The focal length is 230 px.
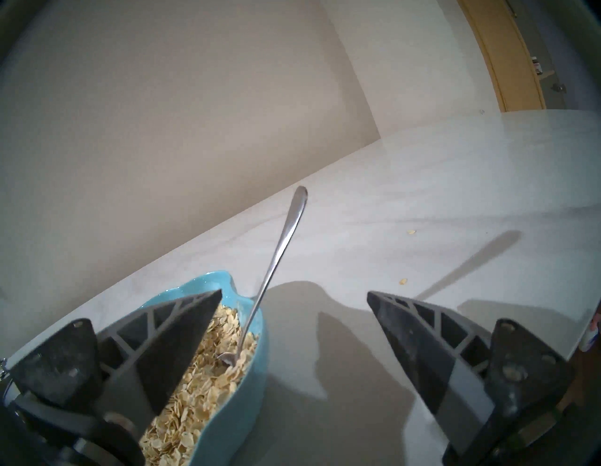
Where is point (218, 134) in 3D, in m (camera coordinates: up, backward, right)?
(0.390, -0.898, -0.320)

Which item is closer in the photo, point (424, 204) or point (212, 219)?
point (424, 204)

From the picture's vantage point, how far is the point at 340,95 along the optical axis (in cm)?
99.0

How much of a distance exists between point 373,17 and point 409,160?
692mm

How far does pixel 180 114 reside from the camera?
0.84 m

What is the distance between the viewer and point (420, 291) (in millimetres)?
157

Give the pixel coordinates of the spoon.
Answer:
(280, 250)

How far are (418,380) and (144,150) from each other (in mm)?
1063

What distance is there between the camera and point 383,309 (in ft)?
0.31

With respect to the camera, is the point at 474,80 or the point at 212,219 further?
the point at 212,219

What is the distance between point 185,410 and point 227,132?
38.03 inches

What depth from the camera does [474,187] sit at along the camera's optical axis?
245 mm

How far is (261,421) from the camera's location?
121 millimetres

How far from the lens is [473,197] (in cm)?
23.0

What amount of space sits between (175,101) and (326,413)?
1055 millimetres

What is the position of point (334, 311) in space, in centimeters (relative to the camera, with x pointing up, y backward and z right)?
(-6.5, -18.1, 3.1)

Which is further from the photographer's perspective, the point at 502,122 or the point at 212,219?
the point at 212,219

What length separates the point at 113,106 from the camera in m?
0.75
